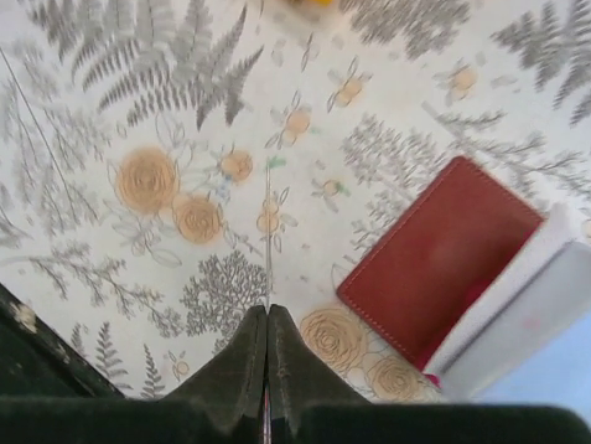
Quick one: depth of pixel (340, 202)? Roughly is fine.

Around 0.28 m.

Quick one: depth of pixel (187, 109)? Roughly is fine.

Around 0.30 m.

How far is pixel (48, 165) from me, looking through this camera? Roughly is fine.

Around 0.31 m.

Can you tell how far pixel (579, 84) is from the camera? Roughly is fine.

Around 0.27 m.

Pixel (182, 266) is how far from the camera? Roughly is fine.

Around 0.29 m.

